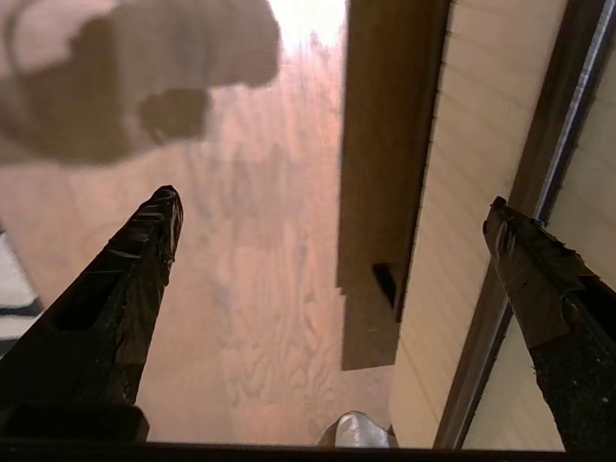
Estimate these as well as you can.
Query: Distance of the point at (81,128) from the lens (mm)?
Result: The camera is 412 mm from the point at (81,128).
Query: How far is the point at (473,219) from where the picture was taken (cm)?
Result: Looks like 28.6 cm.
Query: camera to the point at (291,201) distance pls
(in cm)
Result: 49.8 cm.
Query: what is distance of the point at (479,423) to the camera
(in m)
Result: 0.289 m, roughly.
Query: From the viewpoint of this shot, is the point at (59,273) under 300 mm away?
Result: no
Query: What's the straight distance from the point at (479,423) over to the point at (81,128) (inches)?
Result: That's roughly 17.4 in.
